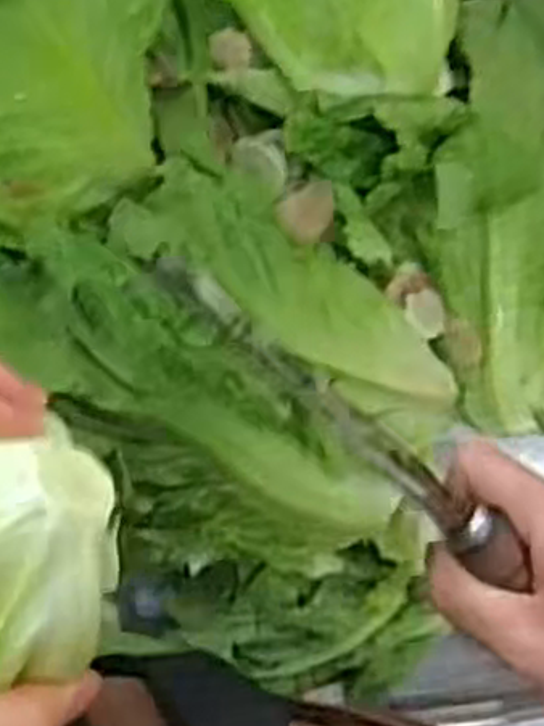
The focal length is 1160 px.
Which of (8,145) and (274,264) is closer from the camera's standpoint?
(8,145)

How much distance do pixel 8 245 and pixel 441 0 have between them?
23.1 centimetres

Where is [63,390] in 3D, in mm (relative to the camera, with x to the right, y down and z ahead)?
(-95, 12, 529)

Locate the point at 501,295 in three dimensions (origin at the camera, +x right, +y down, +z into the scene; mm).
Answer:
(112, -34, 582)

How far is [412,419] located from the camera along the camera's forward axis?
575 mm

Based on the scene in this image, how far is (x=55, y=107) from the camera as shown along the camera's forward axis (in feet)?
1.648

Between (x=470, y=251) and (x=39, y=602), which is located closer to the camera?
(x=39, y=602)

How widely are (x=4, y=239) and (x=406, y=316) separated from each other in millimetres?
203

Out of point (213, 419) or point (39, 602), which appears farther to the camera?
point (213, 419)

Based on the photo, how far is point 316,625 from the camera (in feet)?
1.927

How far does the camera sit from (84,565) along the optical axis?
12.08 inches

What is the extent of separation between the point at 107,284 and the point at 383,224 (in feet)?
0.477

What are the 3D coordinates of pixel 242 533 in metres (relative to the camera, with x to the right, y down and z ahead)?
(-0.015, 0.082, 0.572)

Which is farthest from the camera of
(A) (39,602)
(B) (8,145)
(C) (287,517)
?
(C) (287,517)

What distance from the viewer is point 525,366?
0.588 meters

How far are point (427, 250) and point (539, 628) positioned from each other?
232 mm

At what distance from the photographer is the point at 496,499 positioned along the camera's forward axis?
429mm

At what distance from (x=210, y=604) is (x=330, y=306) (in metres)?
0.164

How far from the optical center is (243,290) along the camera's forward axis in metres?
0.544

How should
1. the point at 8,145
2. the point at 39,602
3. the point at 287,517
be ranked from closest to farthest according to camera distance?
the point at 39,602
the point at 8,145
the point at 287,517

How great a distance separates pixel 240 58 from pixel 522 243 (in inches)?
6.51

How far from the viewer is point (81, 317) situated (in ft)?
1.804

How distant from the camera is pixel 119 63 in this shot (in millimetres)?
520
